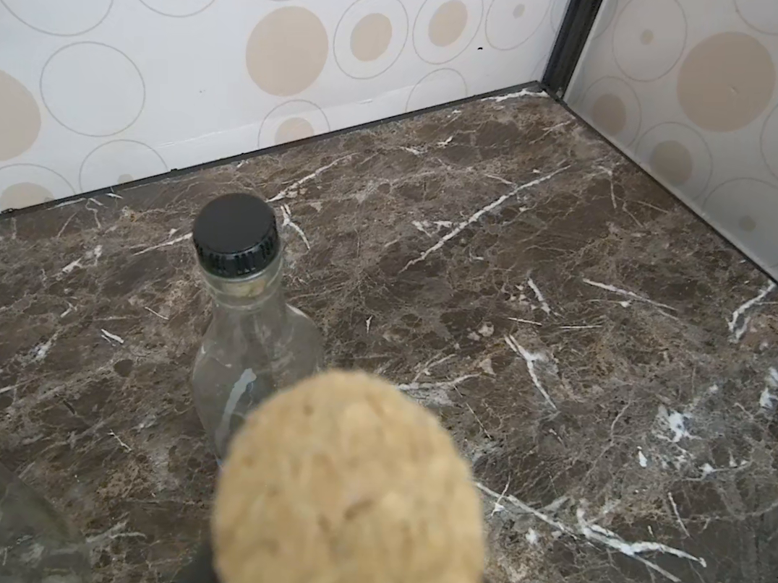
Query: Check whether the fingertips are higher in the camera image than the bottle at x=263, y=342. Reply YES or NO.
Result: NO.
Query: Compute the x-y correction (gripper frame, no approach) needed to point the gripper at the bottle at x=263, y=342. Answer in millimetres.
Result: The alignment correction needed for the bottle at x=263, y=342 in the gripper's own frame is 26 mm to the left and 36 mm down.
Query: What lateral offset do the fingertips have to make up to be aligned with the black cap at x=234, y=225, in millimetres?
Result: The arm's lateral step to align the jaws with the black cap at x=234, y=225 is 32 mm to the left.
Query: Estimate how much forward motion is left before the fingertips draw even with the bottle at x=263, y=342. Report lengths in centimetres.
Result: The forward distance from the fingertips along the approach axis to the bottle at x=263, y=342 is 9.4 cm.
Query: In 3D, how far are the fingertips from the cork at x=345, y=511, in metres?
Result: Straight-line range from the fingertips to the cork at x=345, y=511: 0.048 m.
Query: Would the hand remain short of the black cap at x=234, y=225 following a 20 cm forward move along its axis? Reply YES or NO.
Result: NO
